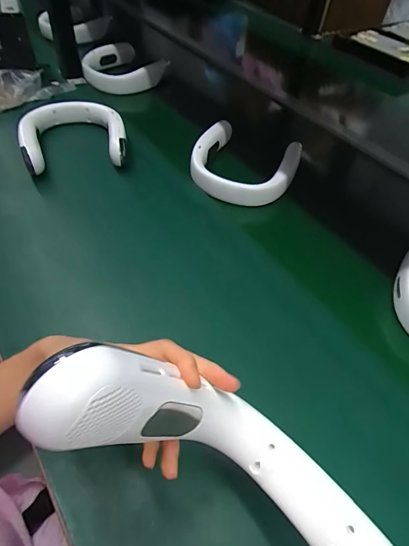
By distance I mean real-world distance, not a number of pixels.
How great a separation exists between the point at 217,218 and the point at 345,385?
328 mm

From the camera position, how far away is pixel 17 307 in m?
0.56

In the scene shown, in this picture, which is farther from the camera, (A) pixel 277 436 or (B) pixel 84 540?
(B) pixel 84 540

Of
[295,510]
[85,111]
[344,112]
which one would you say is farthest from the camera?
[344,112]

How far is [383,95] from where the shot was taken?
1344 millimetres

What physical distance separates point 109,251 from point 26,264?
0.444 ft

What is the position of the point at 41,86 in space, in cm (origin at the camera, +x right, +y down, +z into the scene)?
(-37.0, -42.3, 77.6)

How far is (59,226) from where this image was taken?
1.933ft

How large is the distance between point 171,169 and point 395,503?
571mm

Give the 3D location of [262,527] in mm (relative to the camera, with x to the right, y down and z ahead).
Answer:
(52, 227, 311)

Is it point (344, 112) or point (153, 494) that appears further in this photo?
point (344, 112)

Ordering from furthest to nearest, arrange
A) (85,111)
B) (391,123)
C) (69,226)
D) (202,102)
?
(391,123) > (202,102) > (85,111) > (69,226)

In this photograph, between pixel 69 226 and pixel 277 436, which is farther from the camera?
pixel 69 226

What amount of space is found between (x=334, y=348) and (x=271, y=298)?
0.362 feet

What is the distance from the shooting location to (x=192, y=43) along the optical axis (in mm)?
1094

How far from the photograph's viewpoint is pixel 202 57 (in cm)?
111.8

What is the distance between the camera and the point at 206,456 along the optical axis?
354mm

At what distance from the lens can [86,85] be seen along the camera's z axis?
0.83m

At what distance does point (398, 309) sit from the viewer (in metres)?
0.49

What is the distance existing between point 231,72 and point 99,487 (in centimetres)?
125.7

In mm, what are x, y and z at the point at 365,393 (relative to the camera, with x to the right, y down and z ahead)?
(203, 152, 441)

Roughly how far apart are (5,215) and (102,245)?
168mm

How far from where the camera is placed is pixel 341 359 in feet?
1.52
